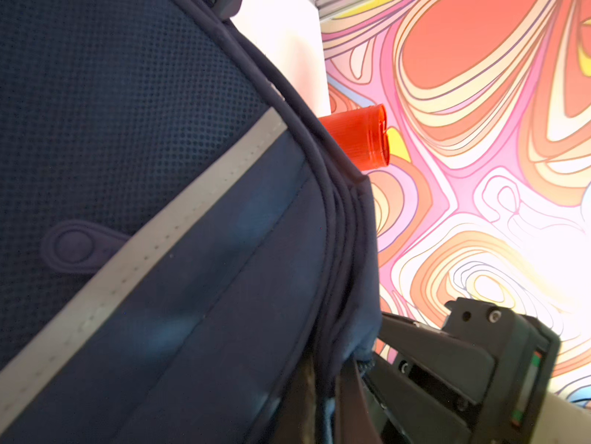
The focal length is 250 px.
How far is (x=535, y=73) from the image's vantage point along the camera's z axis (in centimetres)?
46.3

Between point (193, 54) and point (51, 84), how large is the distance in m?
0.039

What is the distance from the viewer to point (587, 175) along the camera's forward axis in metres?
0.464

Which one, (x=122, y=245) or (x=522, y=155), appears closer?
(x=122, y=245)

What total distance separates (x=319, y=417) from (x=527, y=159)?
2.240 ft

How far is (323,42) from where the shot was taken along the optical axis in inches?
23.97

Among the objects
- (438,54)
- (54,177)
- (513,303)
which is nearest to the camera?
(54,177)

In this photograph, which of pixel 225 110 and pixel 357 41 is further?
pixel 357 41

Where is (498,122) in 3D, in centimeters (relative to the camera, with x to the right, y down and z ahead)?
(44.6, -20.3, 51.1)

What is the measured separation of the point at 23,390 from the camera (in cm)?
6.9

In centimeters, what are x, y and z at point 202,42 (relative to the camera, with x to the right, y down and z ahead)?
(-3.2, -5.8, 8.8)

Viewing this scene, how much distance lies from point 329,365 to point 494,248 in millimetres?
694

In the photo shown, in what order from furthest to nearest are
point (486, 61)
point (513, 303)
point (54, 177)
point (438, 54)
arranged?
point (513, 303), point (438, 54), point (486, 61), point (54, 177)

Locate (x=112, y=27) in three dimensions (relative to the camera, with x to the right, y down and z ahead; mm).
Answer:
(-56, -55, 79)

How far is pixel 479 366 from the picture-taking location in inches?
3.87

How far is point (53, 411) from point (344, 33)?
76.1cm

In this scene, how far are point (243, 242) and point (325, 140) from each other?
0.162ft

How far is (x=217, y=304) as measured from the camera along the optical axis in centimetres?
8.8

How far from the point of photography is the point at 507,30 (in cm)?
46.7

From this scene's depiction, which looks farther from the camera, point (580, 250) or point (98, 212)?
point (580, 250)

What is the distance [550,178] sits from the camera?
494 millimetres

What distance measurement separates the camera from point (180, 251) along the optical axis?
79 mm
